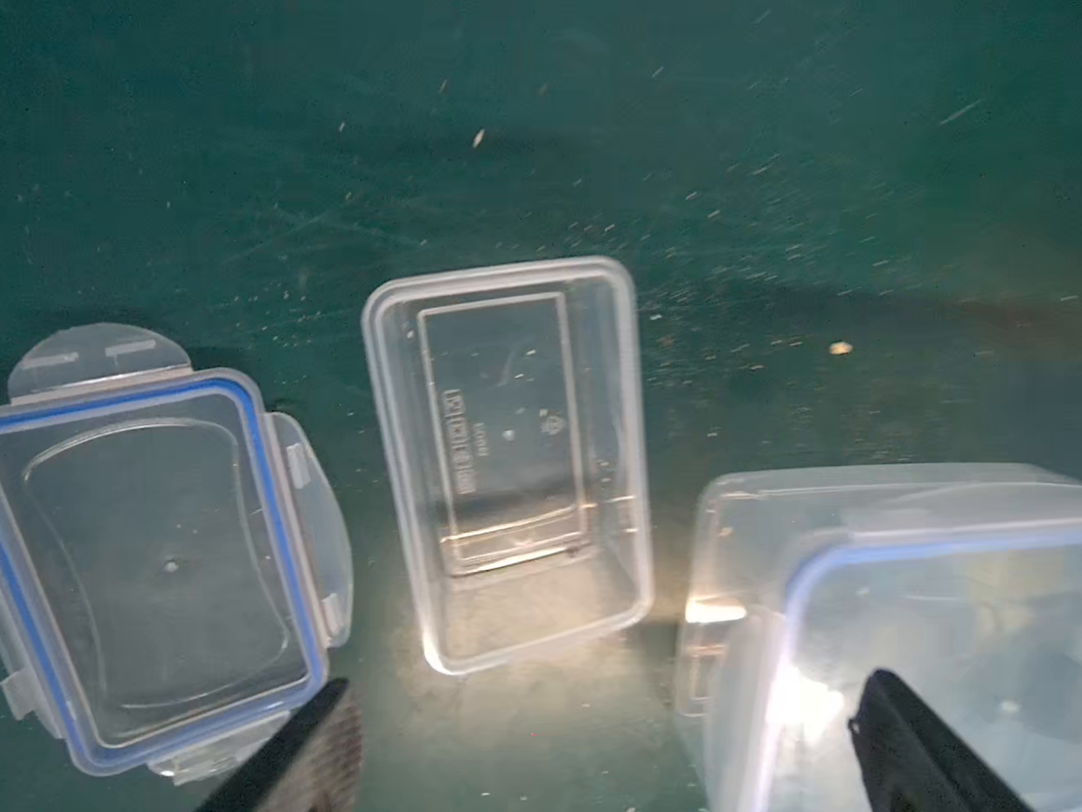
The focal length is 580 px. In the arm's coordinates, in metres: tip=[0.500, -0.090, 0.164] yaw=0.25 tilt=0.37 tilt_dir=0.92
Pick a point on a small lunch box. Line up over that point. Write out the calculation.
Small lunch box: at (507, 459)
Spot straight below the gripper: (501, 403)
Gap right in the image ~ 0.001 m
Gap up in the image ~ -0.023 m
Image right, in the arm's axes = (cos(yaw), sin(yaw)) = (cos(0.25), sin(0.25)) = (0.969, 0.247)
Image up, in the arm's axes = (-sin(yaw), cos(yaw)) = (-0.247, 0.969)
Move = gap right * image right + gap up * image up = 0.001 * (0.969, 0.247) + (-0.023) * (-0.247, 0.969) = (0.007, -0.022) m
New position = tip + move = (0.500, -0.090) + (0.007, -0.022) = (0.507, -0.112) m
Distance to move = sqrt(0.007**2 + (-0.022)**2) = 0.023 m
Already lined up (within 0.02 m)? 0.023 >= 0.02, so no
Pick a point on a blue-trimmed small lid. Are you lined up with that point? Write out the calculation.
Blue-trimmed small lid: at (137, 568)
Spot straight below the gripper: (501, 403)
Gap right in the image ~ -0.131 m
Gap up in the image ~ -0.046 m
Image right, in the arm's axes = (cos(yaw), sin(yaw)) = (cos(0.25), sin(0.25)) = (0.969, 0.247)
Image up, in the arm's axes = (-sin(yaw), cos(yaw)) = (-0.247, 0.969)
Move = gap right * image right + gap up * image up = -0.131 * (0.969, 0.247) + (-0.046) * (-0.247, 0.969) = (-0.116, -0.077) m
New position = tip + move = (0.500, -0.090) + (-0.116, -0.077) = (0.384, -0.167) m
Distance to move = sqrt((-0.116)**2 + (-0.077)**2) = 0.139 m
Lined up (within 0.02 m)? 0.139 >= 0.02, so no
